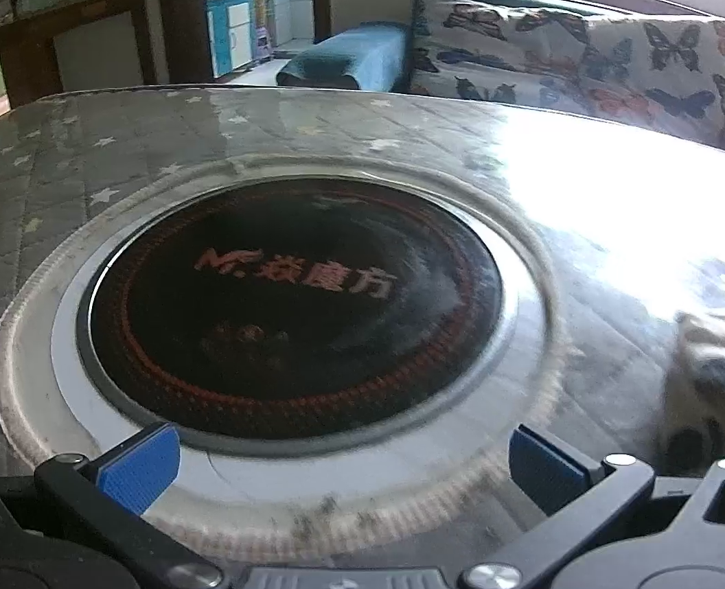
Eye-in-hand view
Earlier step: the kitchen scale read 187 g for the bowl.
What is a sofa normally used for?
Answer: It is used for sitting or lounging on.
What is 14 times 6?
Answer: 84
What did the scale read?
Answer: 187 g
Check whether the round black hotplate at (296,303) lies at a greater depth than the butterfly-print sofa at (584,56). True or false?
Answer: false
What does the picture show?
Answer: A robot gripper with blue pads faces a round black plate with red lettering on a table, with a patterned sofa behind it.
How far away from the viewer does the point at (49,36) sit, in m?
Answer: 1.545 m
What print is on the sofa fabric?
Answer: It has a butterfly print on a pale background.
